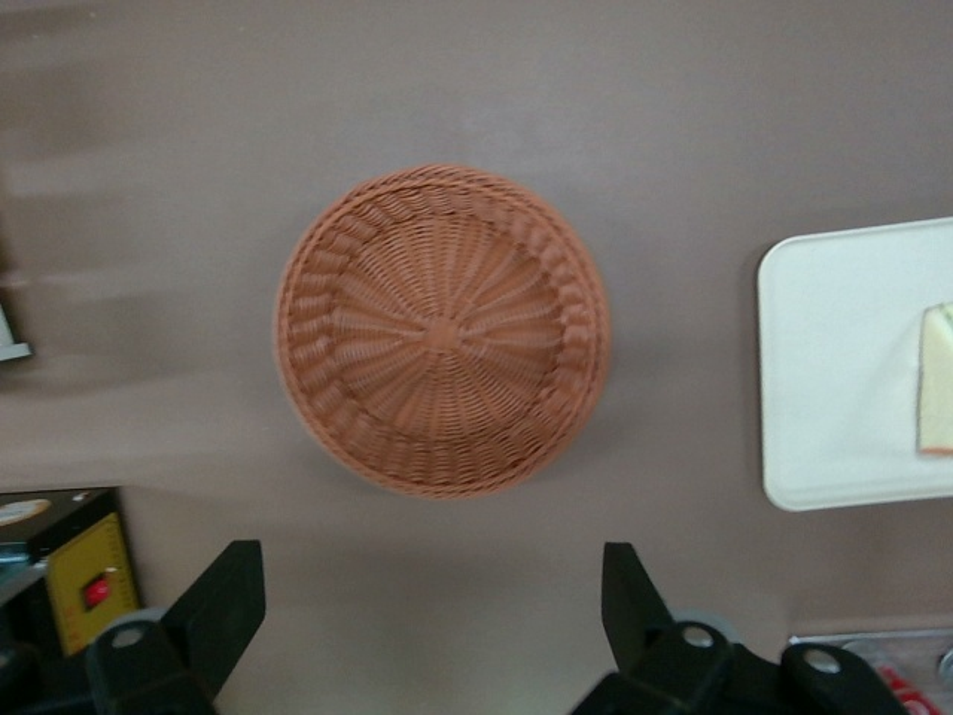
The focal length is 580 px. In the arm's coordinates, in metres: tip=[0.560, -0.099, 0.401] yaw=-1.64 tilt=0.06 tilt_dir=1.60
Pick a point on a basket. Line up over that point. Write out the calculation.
Basket: at (442, 328)
Where the gripper would land: (489, 350)
Offset right in the image ≈ -0.043 m
Offset up in the image ≈ 0.020 m
Image right, in the arm's axes = (cos(yaw), sin(yaw)) = (cos(-1.64), sin(-1.64)) = (-0.069, -0.998)
Image up, in the arm's axes = (-sin(yaw), cos(yaw)) = (0.998, -0.069)
Move = offset right · image right + offset up · image up = -0.043 · (-0.069, -0.998) + 0.020 · (0.998, -0.069) = (0.023, 0.042) m
New position = tip + move = (0.560, -0.099) + (0.023, 0.042) = (0.583, -0.057) m
Distance to move = √(0.023² + 0.042²) = 0.048 m
Lined up before moving (within 0.02 m)? 0.048 ≥ 0.02, so no
